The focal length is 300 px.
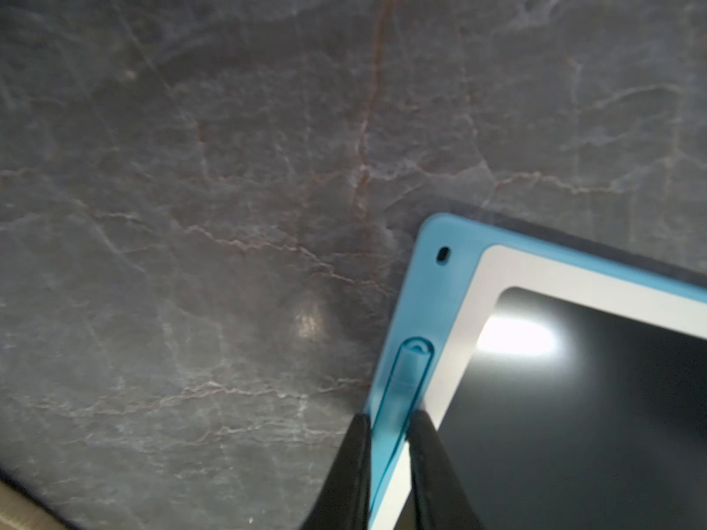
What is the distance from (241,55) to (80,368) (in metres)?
0.106

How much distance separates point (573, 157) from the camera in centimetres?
6.3

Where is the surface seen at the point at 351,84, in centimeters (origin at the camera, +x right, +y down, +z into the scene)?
(0.0, -3.6, 6.4)

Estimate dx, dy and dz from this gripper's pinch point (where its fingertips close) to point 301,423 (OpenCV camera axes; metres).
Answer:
(-0.027, 0.002, 0.010)

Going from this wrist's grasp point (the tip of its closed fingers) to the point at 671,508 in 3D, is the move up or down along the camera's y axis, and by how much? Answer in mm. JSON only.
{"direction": "down", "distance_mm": 32}

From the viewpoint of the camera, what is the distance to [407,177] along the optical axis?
6.9 cm

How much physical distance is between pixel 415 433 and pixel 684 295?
0.077 meters

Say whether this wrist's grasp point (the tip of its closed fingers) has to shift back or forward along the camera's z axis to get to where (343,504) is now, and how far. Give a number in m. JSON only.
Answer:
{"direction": "back", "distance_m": 0.035}

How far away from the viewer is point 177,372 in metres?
0.102

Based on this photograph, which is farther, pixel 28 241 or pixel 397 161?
pixel 28 241

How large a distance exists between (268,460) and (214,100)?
11.2cm

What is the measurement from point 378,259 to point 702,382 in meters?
0.097

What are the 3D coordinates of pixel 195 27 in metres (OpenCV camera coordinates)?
(-0.032, -0.046, 0.064)

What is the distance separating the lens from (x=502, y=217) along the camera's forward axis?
0.070 metres

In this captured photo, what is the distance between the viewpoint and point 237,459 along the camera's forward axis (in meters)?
0.116

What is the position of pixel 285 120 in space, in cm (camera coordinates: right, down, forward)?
(-1.5, -3.1, 6.8)

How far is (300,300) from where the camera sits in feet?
0.282

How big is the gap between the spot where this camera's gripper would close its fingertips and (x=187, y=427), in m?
0.069

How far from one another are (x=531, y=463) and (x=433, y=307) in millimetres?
67

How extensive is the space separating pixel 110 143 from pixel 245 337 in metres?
0.056

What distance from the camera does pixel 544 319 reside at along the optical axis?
0.244 ft

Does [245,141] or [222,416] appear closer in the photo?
[245,141]

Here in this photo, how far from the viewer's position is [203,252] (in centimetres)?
8.4

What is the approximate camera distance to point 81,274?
0.091 metres

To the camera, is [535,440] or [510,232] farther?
[535,440]
